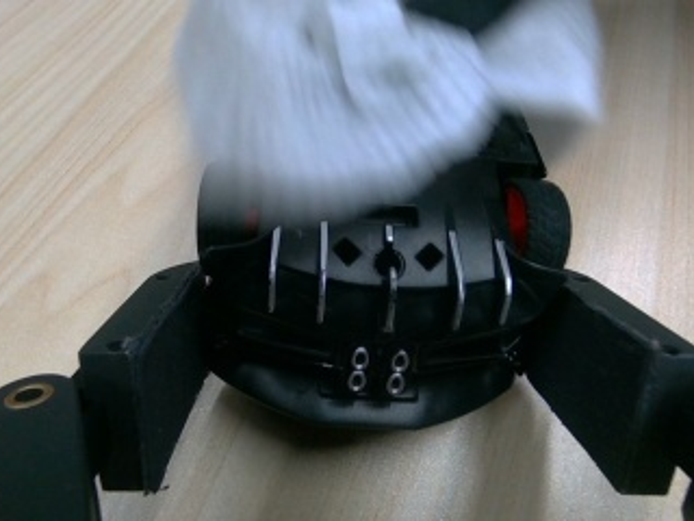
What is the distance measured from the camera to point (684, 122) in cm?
14.7

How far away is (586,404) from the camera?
0.249 feet

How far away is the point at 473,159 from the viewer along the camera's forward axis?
8.3 centimetres

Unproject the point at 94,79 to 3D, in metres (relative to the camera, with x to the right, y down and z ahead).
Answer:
(-0.092, -0.066, 0.166)

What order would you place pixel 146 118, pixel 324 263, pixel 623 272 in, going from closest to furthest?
pixel 324 263 < pixel 623 272 < pixel 146 118

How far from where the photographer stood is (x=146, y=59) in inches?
6.70

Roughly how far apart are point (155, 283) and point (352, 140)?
1.71 inches

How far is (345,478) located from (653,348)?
0.064m

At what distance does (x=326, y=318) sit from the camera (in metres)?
0.074

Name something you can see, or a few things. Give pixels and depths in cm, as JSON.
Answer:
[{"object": "black toy car", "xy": [384, 261], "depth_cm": 7.3}]

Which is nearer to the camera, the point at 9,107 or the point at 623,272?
the point at 623,272

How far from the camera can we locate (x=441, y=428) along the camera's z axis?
10.4 cm

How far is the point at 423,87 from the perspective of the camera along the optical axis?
81mm

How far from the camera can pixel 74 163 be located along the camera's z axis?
145 mm

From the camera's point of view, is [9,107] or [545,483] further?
[9,107]

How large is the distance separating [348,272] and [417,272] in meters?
0.011

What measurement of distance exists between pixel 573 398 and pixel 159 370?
0.066m

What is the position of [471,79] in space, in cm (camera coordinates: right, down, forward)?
(2.2, -3.2, 8.4)
